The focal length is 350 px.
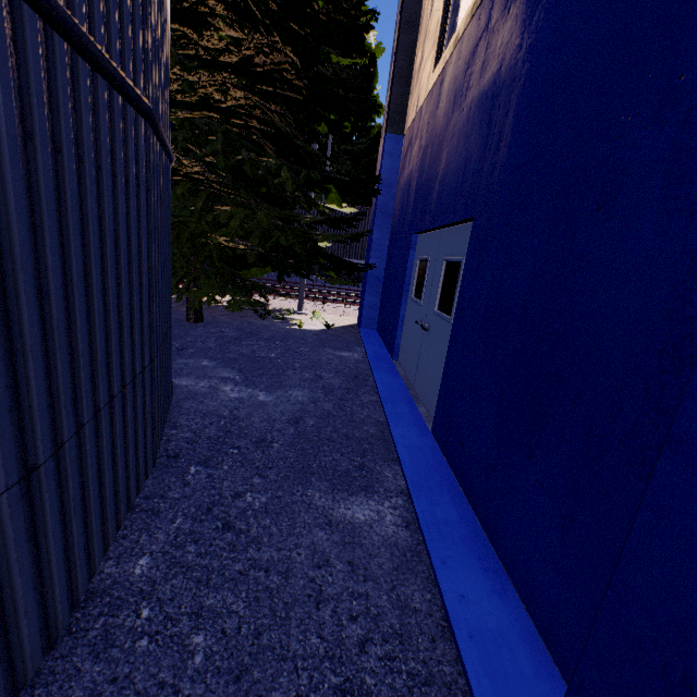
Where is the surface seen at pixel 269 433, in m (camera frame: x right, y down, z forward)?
(-0.88, 0.95, 3.87)

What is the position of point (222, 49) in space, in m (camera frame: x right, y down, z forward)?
(-1.65, -3.92, 4.57)

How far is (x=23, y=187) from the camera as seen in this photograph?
1.29 m

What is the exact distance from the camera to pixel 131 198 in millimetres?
2242

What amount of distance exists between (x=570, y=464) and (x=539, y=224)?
1.59 metres

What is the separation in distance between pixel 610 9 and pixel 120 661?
14.0 ft

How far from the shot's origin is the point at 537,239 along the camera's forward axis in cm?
244

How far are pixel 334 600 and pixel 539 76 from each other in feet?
12.9

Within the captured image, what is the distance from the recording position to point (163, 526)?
247 cm

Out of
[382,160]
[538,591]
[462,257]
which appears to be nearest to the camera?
[538,591]

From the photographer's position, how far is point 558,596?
6.16ft

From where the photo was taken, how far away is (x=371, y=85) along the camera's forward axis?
21156 mm

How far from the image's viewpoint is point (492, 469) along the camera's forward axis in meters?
2.70

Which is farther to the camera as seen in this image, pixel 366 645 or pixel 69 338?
pixel 366 645

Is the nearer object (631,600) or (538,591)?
(631,600)

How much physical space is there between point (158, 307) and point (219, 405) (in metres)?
1.68

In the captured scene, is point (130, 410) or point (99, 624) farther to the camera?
point (130, 410)

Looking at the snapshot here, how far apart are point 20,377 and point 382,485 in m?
2.72

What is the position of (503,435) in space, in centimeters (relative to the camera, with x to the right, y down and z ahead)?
(116, 65, 260)

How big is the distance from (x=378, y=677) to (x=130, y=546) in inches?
67.3

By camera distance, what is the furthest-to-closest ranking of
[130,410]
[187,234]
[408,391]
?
[187,234] → [408,391] → [130,410]

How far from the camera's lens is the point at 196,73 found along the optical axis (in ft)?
17.3

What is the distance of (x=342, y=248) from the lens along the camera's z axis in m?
16.5
